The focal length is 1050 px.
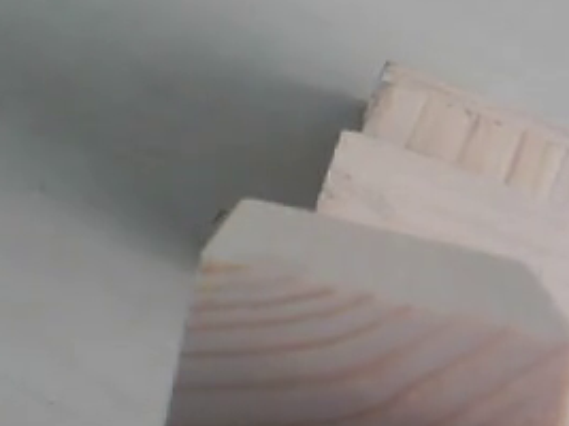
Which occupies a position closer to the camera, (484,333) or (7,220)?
(484,333)

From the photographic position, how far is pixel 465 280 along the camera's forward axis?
12.0 cm

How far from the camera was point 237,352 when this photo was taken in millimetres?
104

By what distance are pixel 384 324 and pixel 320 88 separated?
0.845 feet

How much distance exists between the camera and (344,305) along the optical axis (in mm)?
103

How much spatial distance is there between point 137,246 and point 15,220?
0.04 meters

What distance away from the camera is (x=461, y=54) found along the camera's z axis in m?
0.35

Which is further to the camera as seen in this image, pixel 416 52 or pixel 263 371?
pixel 416 52

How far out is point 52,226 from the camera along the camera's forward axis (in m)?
0.36

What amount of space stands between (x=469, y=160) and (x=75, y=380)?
0.618 feet

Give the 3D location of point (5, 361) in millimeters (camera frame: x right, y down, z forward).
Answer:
(-93, 50, 355)

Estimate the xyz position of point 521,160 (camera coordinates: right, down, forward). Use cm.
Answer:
(4.8, -1.1, 21.4)

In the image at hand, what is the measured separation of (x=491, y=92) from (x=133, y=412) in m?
0.16

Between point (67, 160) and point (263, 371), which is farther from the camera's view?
point (67, 160)

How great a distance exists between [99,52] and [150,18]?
0.068ft

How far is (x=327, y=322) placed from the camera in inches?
4.05

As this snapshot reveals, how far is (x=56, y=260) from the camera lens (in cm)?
35.6

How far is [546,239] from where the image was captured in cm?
16.9

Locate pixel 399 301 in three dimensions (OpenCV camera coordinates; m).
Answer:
(0.011, 0.009, 0.103)

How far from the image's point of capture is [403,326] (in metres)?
0.10

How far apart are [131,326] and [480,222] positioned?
0.20 metres
